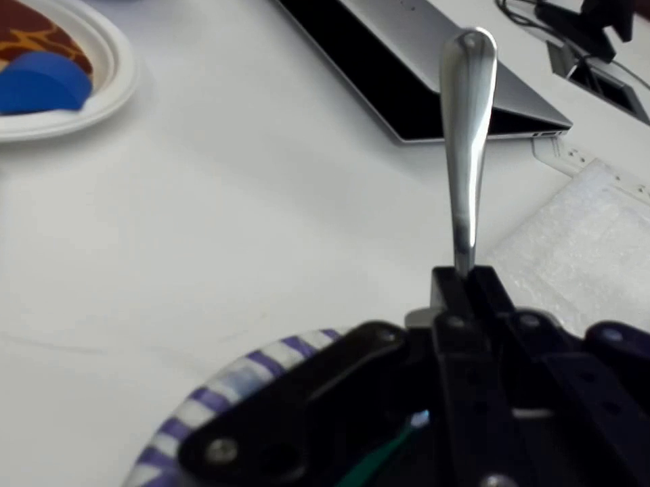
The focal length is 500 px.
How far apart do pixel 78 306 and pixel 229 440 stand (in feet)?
0.39

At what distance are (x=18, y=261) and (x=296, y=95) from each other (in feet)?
0.70

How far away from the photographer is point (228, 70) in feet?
1.11

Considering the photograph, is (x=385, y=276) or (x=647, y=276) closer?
(x=385, y=276)

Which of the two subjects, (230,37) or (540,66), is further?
(540,66)

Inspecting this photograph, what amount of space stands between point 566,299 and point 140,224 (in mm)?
216

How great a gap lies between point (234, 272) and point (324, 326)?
0.05 metres

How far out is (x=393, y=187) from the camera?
0.31m

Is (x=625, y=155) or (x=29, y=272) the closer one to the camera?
(x=29, y=272)

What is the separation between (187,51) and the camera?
13.18 inches

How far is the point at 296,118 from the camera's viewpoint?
32.8cm

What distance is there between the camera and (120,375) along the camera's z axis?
17.2cm

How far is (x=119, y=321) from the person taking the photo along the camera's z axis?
0.18m

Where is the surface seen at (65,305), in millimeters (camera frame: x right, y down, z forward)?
(-90, 22, 183)

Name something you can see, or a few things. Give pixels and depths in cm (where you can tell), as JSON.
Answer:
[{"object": "striped plate", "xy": [205, 401]}, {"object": "silver spoon", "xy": [468, 122], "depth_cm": 16.6}, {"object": "blue block", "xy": [39, 83], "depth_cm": 22.0}, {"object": "white plate", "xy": [122, 78], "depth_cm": 26.2}]

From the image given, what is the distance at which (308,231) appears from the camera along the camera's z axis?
255 millimetres

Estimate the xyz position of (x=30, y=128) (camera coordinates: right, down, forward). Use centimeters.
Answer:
(-11.9, -4.7, 21.4)

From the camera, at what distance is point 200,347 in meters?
0.19
